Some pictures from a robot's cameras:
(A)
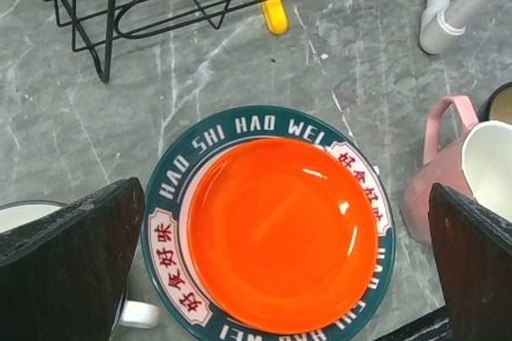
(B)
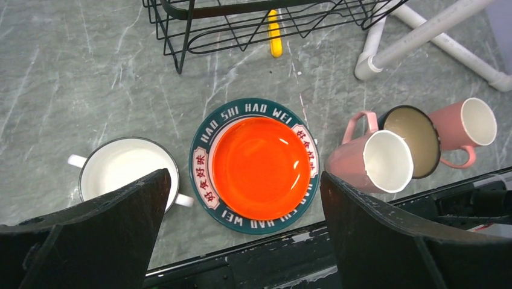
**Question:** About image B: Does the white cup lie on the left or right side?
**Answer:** left

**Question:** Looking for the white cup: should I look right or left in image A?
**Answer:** left

